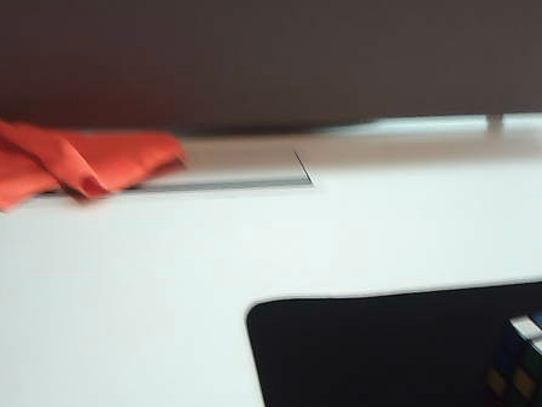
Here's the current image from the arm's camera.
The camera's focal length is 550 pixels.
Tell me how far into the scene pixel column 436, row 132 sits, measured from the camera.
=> About 796 millimeters.
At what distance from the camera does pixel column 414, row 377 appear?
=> About 386 millimeters.
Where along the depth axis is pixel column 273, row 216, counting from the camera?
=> About 576 millimeters.
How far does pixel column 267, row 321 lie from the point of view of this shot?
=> About 431 millimeters.
